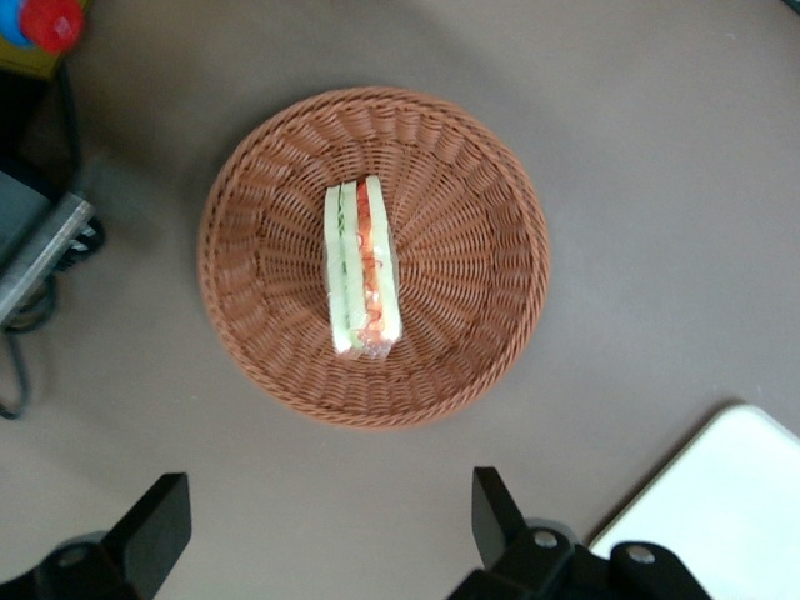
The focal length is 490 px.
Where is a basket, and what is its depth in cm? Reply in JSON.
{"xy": [463, 205], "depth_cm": 43.7}
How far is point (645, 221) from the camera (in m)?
0.464
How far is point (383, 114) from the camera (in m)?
0.386
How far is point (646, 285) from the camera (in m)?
0.482
